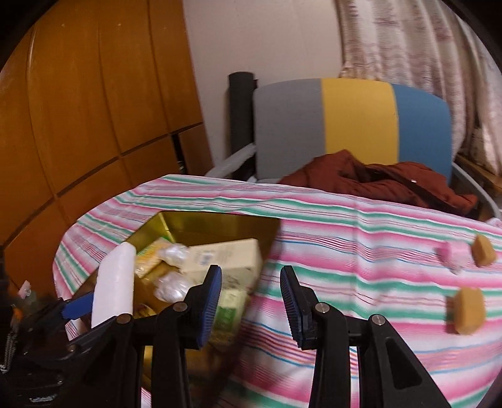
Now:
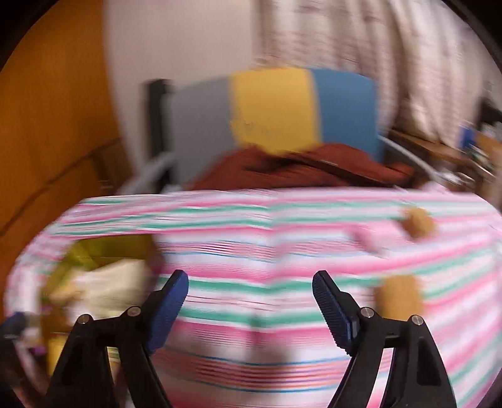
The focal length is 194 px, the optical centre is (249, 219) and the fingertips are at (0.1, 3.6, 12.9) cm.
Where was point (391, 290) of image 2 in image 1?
[462, 302]
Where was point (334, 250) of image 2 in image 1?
[423, 260]
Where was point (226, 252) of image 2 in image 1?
[331, 247]
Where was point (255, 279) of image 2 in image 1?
[359, 275]
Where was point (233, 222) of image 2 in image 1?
[338, 220]
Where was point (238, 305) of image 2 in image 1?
[346, 296]
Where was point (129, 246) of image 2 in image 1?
[225, 226]
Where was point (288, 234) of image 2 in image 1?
[385, 240]
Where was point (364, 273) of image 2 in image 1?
[443, 284]
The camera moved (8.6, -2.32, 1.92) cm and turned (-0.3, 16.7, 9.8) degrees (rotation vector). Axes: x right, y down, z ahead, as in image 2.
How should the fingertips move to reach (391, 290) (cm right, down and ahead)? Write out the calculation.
In image 1: (462, 302)
Lens distortion: too large to triangulate
Estimated depth ≈ 18.6 cm
Right of the camera ≈ 18.3 cm
Down from the camera ≈ 9.1 cm
Offset = (right, down, depth) − fingertips = (18.3, 9.1, 18.6) − (0.1, 3.6, 12.9) = (18.2, 5.5, 5.7) cm
If I closed now, would that point be between the fingertips? no
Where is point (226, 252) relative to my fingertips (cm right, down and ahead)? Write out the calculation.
In image 1: (331, 247)
Lens distortion: too large to triangulate
Estimated depth ≈ 28.3 cm
Right of the camera = (x − centre x) × depth / focal length = (226 − 249) × 28.3 / 194 = -3.4 cm
Down from the camera = (y − centre y) × depth / focal length = (252 − 219) × 28.3 / 194 = 4.8 cm
Offset = (right, down, depth) − fingertips = (-3.4, 4.8, 28.3) − (0.1, 3.6, 12.9) = (-3.5, 1.2, 15.4) cm
If I closed now, would that point be between the fingertips? no
